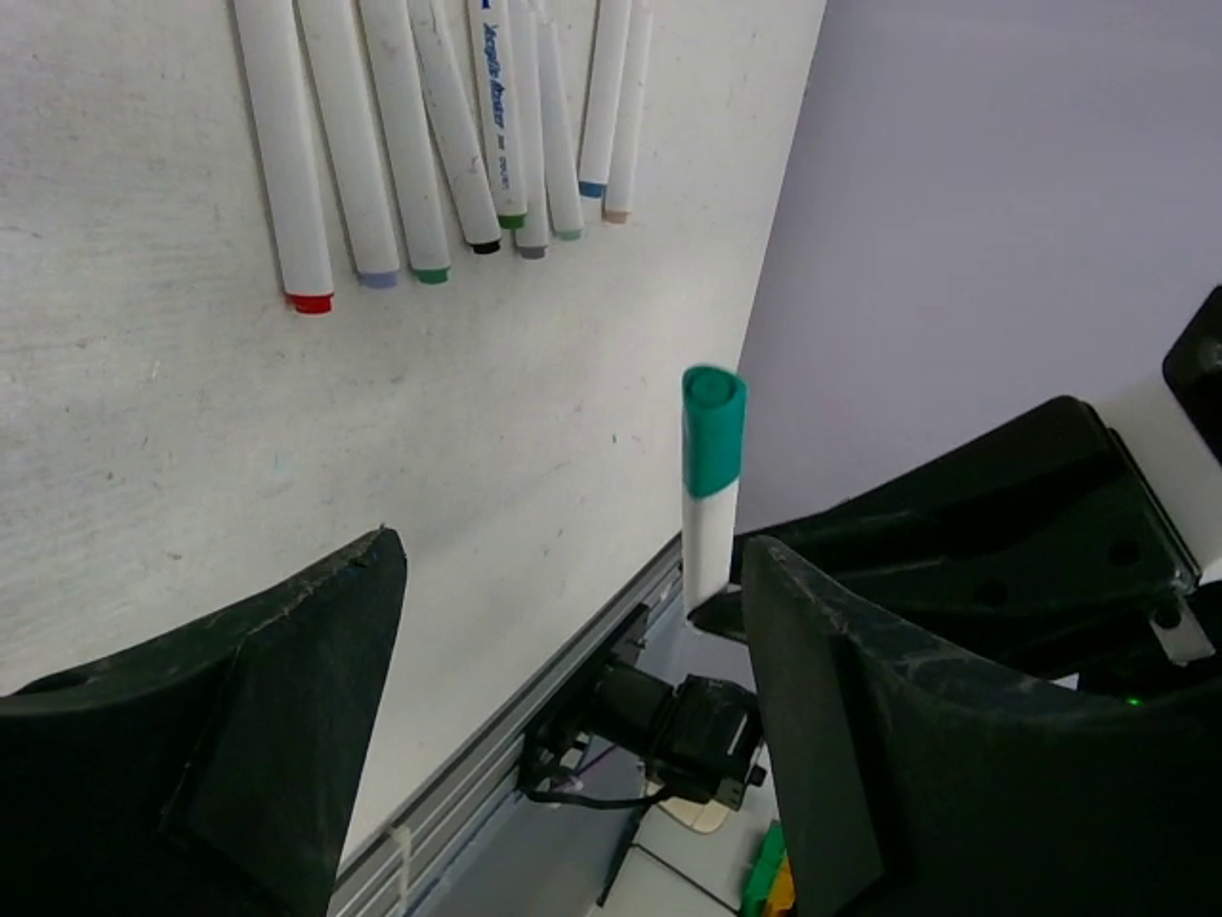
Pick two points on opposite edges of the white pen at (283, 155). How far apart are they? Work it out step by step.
True size ~ 1.2 cm
Endpoints: (262, 159), (311, 151)
Size in the image = sqrt((311 - 262)**2 + (159 - 151)**2) = 50 px
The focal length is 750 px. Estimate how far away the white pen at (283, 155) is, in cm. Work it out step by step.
Depth = focal length * true size / size in the image = 750 * 1.2 / 50 = 18.0 cm
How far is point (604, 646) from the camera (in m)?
0.61
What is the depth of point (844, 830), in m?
0.09
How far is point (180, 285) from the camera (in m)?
0.18
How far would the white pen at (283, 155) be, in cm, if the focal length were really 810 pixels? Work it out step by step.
Depth = focal length * true size / size in the image = 810 * 1.2 / 50 = 19.4 cm
